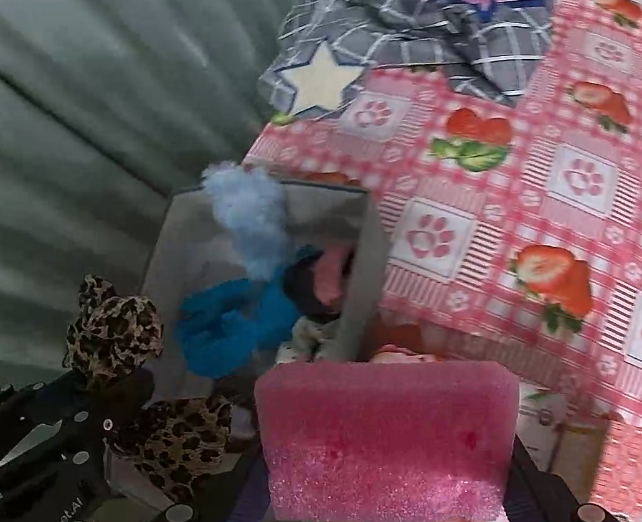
[request] Check: pixel column 523, row 418 nearer than 10 centimeters to camera?
1: No 2: Yes
[reply] 1
[request] Check: pixel column 333, row 128 nearer than 20 centimeters to camera?
1: No 2: Yes
[reply] 1
[request] Check: pixel column 523, row 418 nearer than 15 centimeters to camera?
1: Yes 2: No
[reply] 2
[request] Check: pixel column 472, row 482 nearer than 5 centimeters to camera?
1: No 2: Yes
[reply] 1
